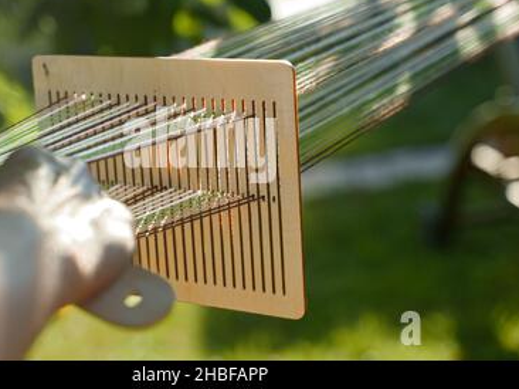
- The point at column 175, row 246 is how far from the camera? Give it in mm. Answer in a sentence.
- The distance from the camera to the point at column 175, row 246 is 917 mm.
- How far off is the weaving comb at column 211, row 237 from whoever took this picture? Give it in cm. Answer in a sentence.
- Looking through the camera, the weaving comb at column 211, row 237 is about 90.4 cm away.
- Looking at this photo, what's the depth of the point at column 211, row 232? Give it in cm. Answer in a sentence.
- The range from the camera to the point at column 211, row 232 is 90.4 cm.
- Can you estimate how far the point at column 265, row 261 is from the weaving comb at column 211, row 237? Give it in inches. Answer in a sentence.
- Going straight from the weaving comb at column 211, row 237 to the point at column 265, row 261 covers 1.3 in.
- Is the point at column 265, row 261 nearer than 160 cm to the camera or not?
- Yep.
